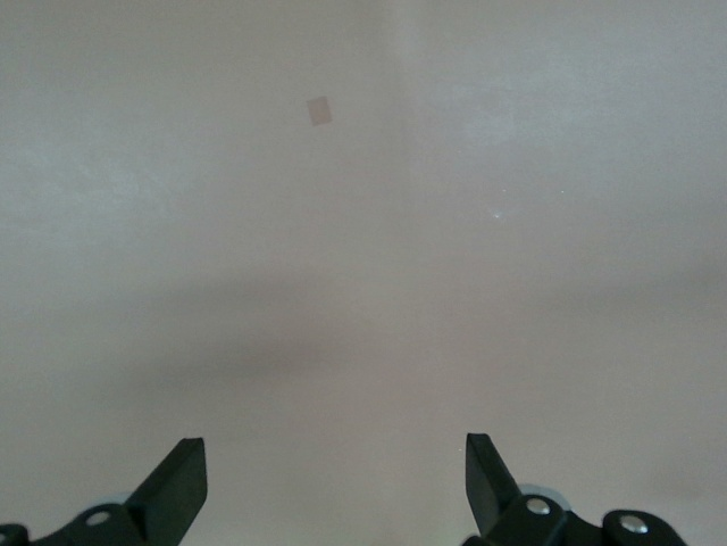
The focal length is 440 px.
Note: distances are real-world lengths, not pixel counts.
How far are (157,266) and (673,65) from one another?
0.66 meters

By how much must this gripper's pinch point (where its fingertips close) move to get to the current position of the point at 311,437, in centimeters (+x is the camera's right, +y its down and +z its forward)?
(-6.5, 15.5, 43.5)

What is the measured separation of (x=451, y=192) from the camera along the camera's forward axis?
531 millimetres

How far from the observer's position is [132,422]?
598 mm

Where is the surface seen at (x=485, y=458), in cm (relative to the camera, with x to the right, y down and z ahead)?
(3.5, 5.3, 12.8)

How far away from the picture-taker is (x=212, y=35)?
0.50 meters

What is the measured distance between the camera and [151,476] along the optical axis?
12.1 cm

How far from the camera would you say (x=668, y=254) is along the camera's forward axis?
54.3 centimetres

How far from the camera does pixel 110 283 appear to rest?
55.8 cm

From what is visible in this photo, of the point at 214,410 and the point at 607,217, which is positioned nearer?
the point at 607,217

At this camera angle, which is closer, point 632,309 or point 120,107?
point 120,107

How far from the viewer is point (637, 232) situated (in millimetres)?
538

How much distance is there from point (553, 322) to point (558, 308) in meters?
0.02

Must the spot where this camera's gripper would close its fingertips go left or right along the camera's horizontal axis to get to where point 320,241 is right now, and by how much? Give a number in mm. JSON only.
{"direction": "left", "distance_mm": 47}

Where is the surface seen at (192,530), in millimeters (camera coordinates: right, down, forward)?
(-252, 365, 631)

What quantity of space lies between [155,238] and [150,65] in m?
0.20

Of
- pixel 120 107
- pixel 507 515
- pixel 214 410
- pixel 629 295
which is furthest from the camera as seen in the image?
pixel 214 410

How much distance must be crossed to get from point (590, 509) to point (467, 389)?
0.26m

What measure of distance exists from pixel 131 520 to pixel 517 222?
511mm

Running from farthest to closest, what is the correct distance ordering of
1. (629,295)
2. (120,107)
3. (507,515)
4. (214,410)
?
(214,410), (629,295), (120,107), (507,515)

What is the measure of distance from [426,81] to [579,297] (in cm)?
32.6

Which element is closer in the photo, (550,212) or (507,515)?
(507,515)

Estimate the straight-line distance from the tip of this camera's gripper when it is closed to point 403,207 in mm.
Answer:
403

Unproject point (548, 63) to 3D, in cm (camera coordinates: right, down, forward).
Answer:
(20.8, -24.6, 50.0)

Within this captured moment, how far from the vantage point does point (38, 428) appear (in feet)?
1.97

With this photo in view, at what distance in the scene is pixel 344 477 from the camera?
2.007 ft

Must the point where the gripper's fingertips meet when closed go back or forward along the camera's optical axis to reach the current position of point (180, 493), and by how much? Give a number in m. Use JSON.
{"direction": "back", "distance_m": 0.034}
